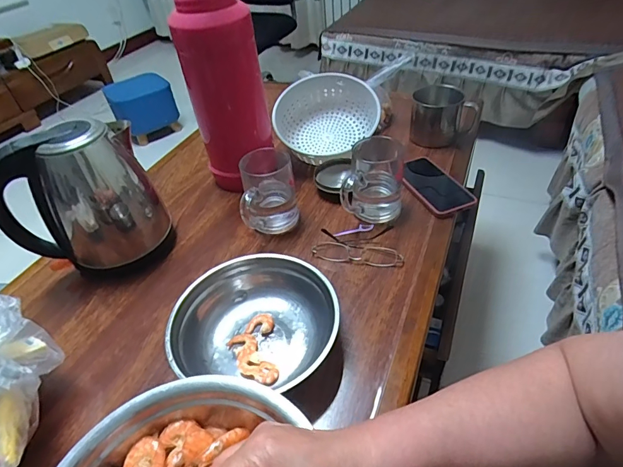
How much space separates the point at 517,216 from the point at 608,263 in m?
0.541

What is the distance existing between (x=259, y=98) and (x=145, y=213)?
0.928ft

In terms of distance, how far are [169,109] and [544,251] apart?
5.529ft

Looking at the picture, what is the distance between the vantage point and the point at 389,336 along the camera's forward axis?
50.5cm

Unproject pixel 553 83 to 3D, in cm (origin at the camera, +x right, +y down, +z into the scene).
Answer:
(87.7, -54.3, 144.4)

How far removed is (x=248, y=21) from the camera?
23.85 inches

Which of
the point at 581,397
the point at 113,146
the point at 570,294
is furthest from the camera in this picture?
the point at 570,294

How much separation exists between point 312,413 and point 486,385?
8.16 inches

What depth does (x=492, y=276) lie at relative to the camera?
3.757 feet

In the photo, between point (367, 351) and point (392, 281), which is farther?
point (392, 281)

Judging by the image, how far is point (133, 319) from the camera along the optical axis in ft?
1.833

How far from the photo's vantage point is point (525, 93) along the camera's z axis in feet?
4.790

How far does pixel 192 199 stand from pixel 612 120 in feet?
3.488

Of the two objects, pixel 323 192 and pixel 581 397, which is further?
pixel 323 192

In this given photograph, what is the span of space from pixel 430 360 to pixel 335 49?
1.428 meters

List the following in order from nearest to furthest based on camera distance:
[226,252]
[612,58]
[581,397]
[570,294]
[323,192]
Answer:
[581,397]
[226,252]
[323,192]
[570,294]
[612,58]

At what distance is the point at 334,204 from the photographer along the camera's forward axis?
69.5 centimetres

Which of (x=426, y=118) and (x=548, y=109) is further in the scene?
(x=548, y=109)

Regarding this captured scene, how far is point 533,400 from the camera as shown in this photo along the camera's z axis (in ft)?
1.030

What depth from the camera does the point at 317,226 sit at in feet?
2.136

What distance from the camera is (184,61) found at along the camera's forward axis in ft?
2.080

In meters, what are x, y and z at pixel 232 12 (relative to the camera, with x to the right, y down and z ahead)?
(-0.117, -0.328, 0.591)

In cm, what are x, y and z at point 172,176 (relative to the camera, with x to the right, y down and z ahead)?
(-29.1, -11.9, 83.0)
